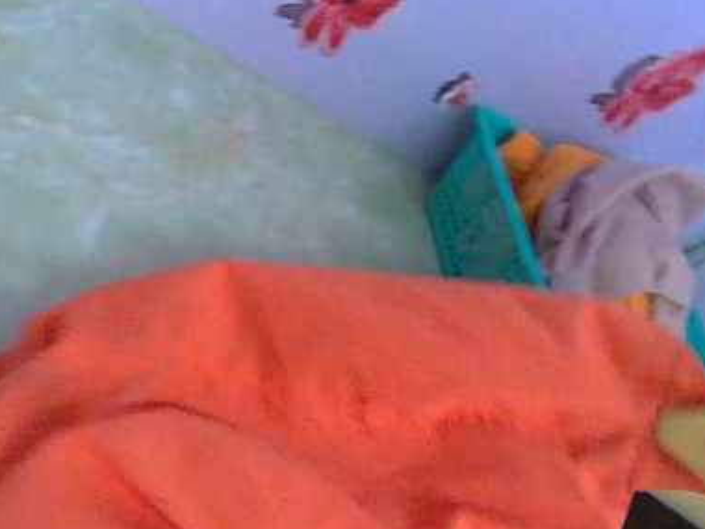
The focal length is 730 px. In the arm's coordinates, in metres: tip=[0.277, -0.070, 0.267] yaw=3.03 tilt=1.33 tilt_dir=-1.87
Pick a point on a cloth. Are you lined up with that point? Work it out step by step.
Cloth: pixel (227, 474)
Going straight down, the gripper lands: below the picture
Error right in the picture ≈ 0.111 m
Error up in the picture ≈ 0.102 m
Picture right, in the arm's axes = (cos(yaw), sin(yaw)) = (cos(3.03), sin(3.03)) = (-0.994, 0.111)
Picture up, in the arm's axes = (-sin(yaw), cos(yaw)) = (-0.111, -0.994)
Move = error right × picture right + error up × picture up = 0.111 × (-0.994, 0.111) + 0.102 × (-0.111, -0.994) = (-0.122, -0.089) m
New position = tip + move = (0.277, -0.070) + (-0.122, -0.089) = (0.155, -0.159) m
Distance to move = √((-0.122)² + (-0.089)²) = 0.151 m
Lined up (within 0.02 m)? 0.151 ≥ 0.02, so no
